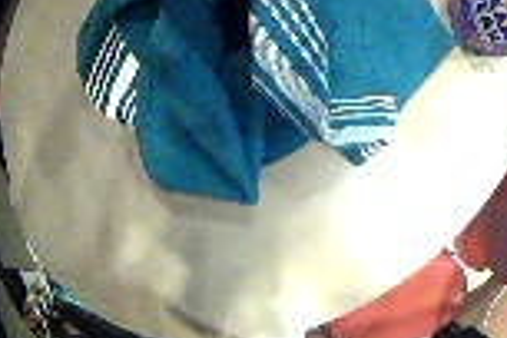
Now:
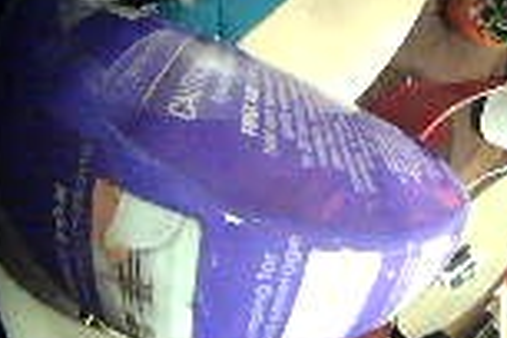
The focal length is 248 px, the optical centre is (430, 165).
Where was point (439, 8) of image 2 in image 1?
hidden
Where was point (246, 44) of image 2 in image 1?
[411, 112]
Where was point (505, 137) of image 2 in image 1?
out of view
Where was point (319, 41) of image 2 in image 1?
[480, 104]
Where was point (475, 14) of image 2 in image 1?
out of view
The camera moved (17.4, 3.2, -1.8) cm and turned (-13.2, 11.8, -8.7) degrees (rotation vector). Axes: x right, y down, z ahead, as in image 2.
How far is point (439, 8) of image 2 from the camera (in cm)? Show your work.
Same point in image 1: hidden, so can't triangulate
Estimated depth ≈ 131.5 cm
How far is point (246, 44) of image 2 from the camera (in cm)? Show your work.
Same point in image 1: (411, 112)
Lens distortion: too large to triangulate
Estimated depth ≈ 25.0 cm
